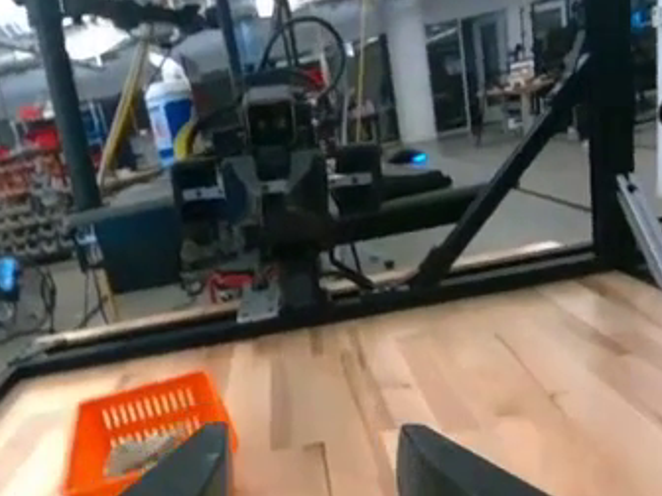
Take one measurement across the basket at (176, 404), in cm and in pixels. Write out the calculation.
Real size: about 11.7 cm
Edges: (67, 467), (220, 398)
Size in the image = sqrt((220 - 67)^2 + (467 - 398)^2) = 168 px
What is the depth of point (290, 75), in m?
0.520
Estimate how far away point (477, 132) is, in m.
3.600
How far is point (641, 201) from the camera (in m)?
0.663
